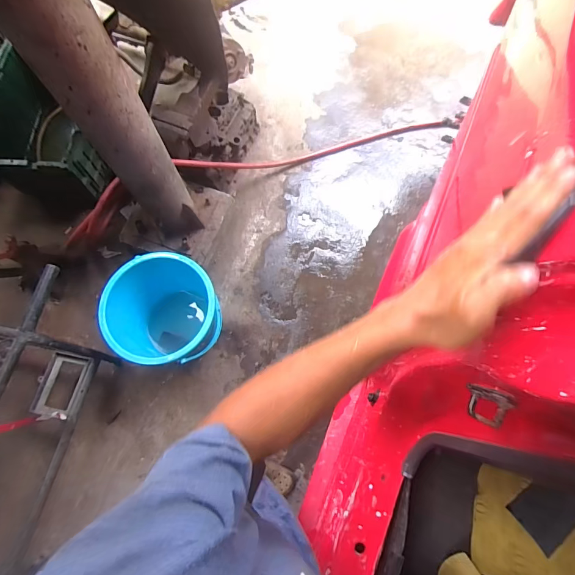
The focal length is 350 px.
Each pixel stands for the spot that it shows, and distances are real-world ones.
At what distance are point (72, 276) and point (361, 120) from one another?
1382 mm

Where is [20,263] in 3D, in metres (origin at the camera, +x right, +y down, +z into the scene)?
(-0.964, -0.087, 1.272)

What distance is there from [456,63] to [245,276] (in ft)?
4.626

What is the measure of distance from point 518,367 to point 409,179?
138.6 cm

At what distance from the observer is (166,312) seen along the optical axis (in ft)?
4.128

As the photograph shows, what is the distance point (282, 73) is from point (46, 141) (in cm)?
110.2

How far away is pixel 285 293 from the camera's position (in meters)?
1.364

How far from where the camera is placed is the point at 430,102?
164.7 cm

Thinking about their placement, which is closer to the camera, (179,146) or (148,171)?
(148,171)

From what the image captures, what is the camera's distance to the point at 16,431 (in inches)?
41.92

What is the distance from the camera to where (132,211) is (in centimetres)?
144.4

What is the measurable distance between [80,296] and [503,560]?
1528 mm

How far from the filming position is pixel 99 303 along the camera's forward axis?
1.012 metres

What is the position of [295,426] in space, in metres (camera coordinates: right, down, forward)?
(0.007, 0.120, 0.306)

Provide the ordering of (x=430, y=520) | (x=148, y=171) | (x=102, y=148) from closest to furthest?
(x=430, y=520) → (x=102, y=148) → (x=148, y=171)

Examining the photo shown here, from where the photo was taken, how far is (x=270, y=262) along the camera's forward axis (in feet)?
4.576

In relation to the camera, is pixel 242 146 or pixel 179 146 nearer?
pixel 179 146

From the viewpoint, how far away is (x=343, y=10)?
5.648 ft

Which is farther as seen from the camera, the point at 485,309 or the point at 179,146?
the point at 179,146

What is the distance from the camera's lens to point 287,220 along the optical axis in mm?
1468

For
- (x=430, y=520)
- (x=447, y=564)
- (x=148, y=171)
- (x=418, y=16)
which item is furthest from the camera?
(x=418, y=16)

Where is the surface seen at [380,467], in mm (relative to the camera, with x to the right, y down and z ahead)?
(167, 322, 632)

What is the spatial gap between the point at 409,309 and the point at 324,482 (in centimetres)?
54.1
